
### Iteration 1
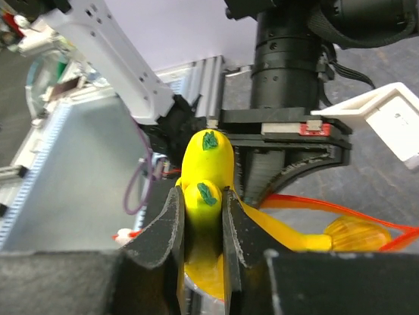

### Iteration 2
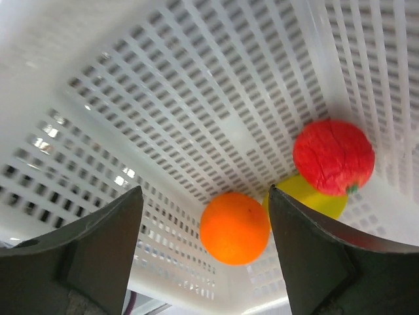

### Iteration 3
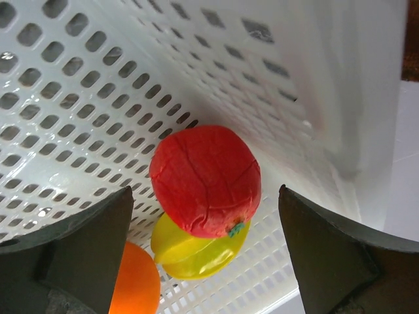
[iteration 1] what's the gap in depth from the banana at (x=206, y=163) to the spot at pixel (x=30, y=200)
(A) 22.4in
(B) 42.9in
A

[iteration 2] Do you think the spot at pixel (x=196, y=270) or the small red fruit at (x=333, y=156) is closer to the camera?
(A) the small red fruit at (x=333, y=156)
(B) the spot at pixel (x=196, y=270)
A

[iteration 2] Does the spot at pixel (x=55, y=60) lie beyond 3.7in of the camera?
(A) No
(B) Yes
B

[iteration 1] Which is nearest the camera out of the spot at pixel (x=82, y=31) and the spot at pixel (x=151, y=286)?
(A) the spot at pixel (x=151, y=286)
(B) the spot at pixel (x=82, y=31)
A

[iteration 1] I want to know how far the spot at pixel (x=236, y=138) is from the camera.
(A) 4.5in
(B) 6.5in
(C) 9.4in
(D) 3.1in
C

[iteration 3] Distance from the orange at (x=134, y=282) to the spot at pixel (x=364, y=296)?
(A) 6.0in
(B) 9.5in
A

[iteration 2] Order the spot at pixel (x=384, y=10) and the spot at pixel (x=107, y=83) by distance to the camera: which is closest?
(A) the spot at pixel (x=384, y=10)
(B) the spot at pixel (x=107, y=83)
A

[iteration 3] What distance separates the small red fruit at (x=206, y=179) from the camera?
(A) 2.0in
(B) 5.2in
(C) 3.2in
B

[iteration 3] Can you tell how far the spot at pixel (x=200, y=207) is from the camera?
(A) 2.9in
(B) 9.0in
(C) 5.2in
C

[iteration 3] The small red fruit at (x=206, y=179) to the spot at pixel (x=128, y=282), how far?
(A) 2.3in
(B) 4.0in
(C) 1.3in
B

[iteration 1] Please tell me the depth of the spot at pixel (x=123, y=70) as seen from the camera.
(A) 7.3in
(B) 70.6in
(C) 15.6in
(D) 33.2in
C

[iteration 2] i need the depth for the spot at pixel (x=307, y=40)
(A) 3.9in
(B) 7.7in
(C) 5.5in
B

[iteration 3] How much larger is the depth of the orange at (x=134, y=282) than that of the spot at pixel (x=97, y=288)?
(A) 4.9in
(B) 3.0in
B

